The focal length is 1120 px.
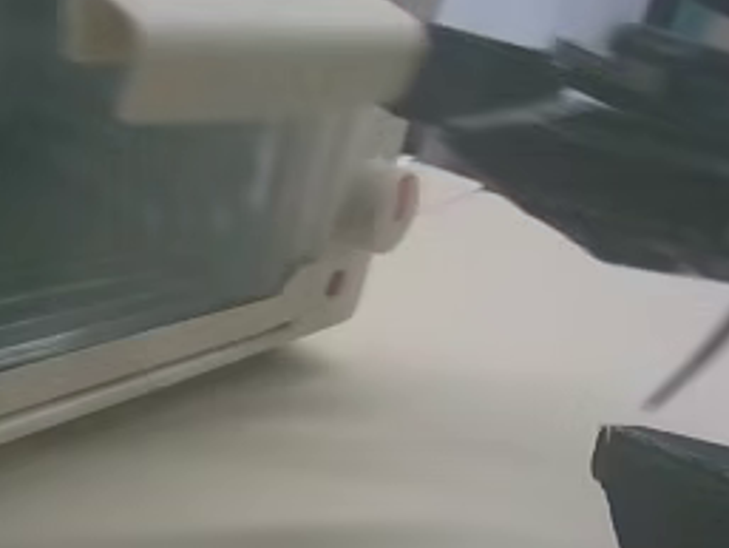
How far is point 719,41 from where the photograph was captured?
31.4cm

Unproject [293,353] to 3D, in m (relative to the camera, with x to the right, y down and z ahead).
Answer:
(-0.030, 0.033, 0.465)

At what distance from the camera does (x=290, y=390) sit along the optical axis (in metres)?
0.44

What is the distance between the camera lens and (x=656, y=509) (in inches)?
3.82

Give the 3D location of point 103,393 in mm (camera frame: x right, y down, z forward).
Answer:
(-82, 37, 345)

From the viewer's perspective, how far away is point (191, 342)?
381mm

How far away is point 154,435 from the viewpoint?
1.226ft

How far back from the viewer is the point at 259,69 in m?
0.28

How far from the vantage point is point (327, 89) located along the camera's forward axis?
0.30m

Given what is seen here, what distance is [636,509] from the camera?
0.10 metres

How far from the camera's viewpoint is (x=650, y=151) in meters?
0.31
